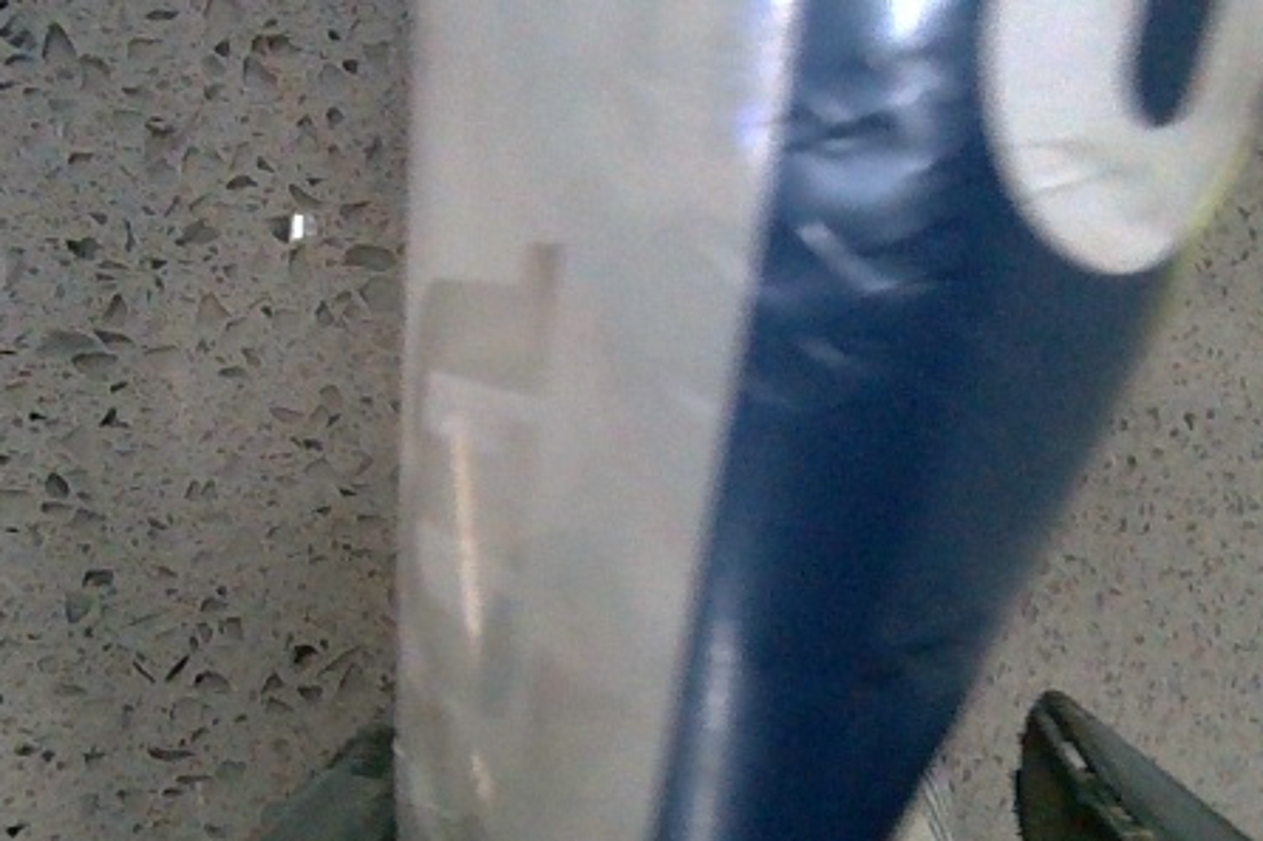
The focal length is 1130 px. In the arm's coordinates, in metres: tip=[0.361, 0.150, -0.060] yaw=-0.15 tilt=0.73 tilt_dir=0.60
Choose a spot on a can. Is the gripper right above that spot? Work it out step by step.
Can: pixel (652, 338)
Spot straight below the gripper: (530, 648)
Offset right in the image ≈ -0.022 m, ignoring height (the point only appears right of the landing spot because of the viewpoint)
Offset up in the image ≈ 0.032 m
Image right, in the arm's axes = (cos(yaw), sin(yaw)) = (cos(-0.15), sin(-0.15)) = (0.989, -0.149)
Image up, in the arm's axes = (-sin(yaw), cos(yaw)) = (0.149, 0.989)
Move = offset right × image right + offset up × image up = -0.022 × (0.989, -0.149) + 0.032 × (0.149, 0.989) = (-0.017, 0.035) m
New position = tip + move = (0.361, 0.150) + (-0.017, 0.035) = (0.344, 0.185) m
Distance to move = √((-0.017)² + 0.035²) = 0.039 m
Lined up (within 0.02 m)? 0.039 ≥ 0.02, so no
